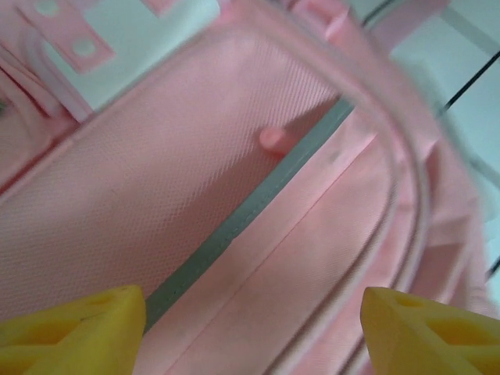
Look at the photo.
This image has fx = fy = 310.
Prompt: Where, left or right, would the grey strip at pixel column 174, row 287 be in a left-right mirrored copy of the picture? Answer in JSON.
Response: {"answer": "right"}

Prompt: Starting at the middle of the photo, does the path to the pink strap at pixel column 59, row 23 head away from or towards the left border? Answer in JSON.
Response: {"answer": "towards"}

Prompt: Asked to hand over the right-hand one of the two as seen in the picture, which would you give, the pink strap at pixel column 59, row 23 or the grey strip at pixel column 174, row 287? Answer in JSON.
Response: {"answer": "the grey strip"}

